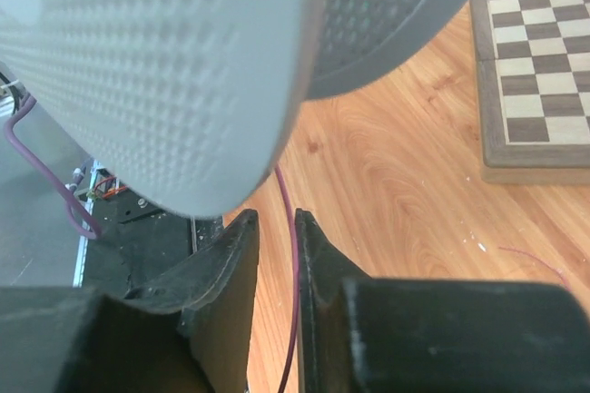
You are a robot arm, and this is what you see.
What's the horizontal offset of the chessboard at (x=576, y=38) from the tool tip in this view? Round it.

From here, 12 inches right.

